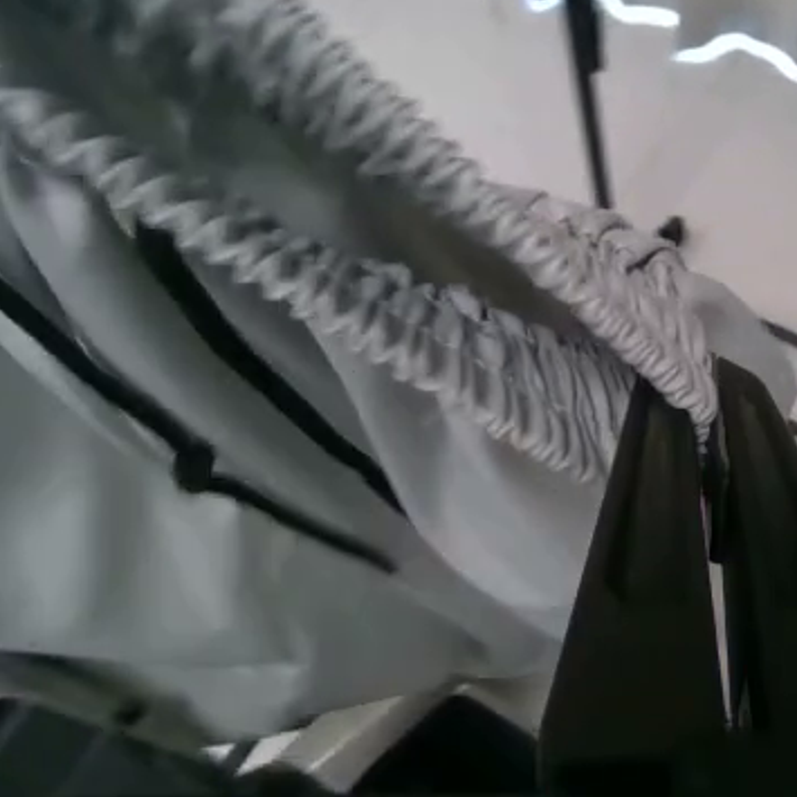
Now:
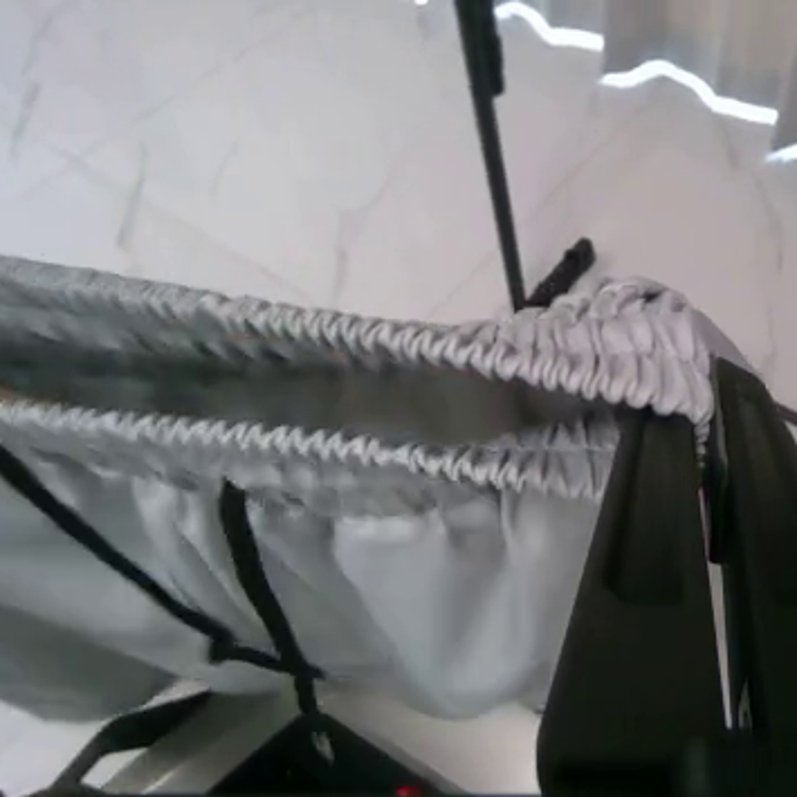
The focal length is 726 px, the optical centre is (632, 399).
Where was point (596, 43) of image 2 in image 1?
[669, 20]
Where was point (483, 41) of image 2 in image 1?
[584, 17]
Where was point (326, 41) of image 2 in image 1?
[404, 41]
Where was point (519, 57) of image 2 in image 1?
hidden
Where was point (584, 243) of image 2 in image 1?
[676, 221]
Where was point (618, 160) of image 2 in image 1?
[702, 136]
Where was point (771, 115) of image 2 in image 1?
out of view
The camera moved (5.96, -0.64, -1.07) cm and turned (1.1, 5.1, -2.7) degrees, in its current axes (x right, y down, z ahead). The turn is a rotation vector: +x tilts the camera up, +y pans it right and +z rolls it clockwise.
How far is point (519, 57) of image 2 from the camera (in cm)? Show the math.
In image 1: hidden, so can't triangulate
Depth by eye ≈ 152.4 cm
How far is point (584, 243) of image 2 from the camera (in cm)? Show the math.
In image 1: (676, 221)
Lens distortion: small
With the camera's turn undone = (676, 221) rotated by (-1.1, -5.1, 2.7) degrees = (619, 237)
Shift in x = 619 - 584 = 35 px
Pixels from centre = 619 - 632 = -13 px
Depth = (focal length * move right - pixels from centre * move ahead) / shift = (726 * 5.96 - (-13) * (-1.07)) / 35 = (4326.96 - 13.91) / 35 = 4313.05 / 35 = 123.2 cm
